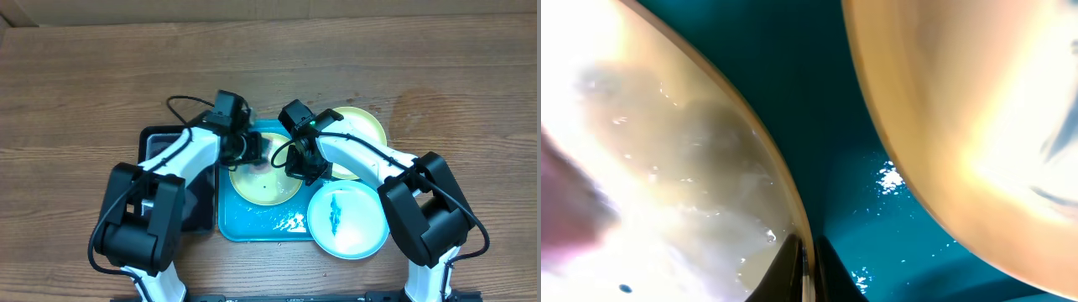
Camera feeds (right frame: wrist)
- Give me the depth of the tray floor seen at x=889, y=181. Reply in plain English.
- Looks like 0.086 m.
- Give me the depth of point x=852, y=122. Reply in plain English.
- Looks like 0.077 m.
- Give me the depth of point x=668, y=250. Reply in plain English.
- Looks like 0.108 m.
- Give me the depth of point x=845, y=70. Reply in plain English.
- Looks like 0.071 m.
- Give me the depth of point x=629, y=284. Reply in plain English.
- Looks like 0.120 m.
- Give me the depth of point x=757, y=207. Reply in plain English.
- Looks like 0.092 m.
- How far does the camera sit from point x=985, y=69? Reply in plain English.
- Its depth is about 0.062 m.
